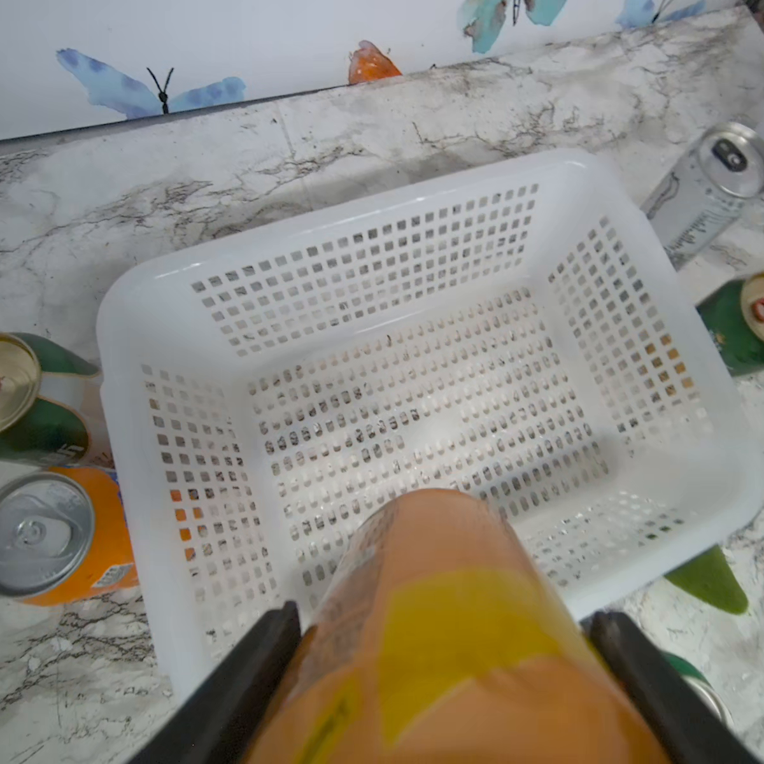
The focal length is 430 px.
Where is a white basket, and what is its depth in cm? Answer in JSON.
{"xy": [450, 332], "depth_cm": 37.4}
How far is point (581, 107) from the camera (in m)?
0.47
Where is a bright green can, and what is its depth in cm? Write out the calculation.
Pixel: (9, 393)
Edges: (13, 461), (18, 333)
Span in the image = √((18 − 13)² + (461 − 333)²) = 128 px
True span ≈ 6.3 cm
Depth = focal length × true span / span in the image = 430 × 6.3 / 128 = 21.2 cm
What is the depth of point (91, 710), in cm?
27.8
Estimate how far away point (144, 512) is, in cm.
21.6
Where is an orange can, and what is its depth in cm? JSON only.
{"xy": [47, 545], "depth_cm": 20.1}
